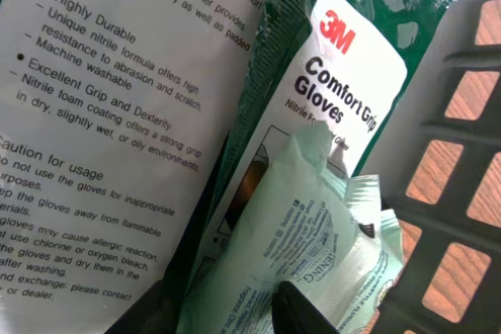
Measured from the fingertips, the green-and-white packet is 0.04 metres away.
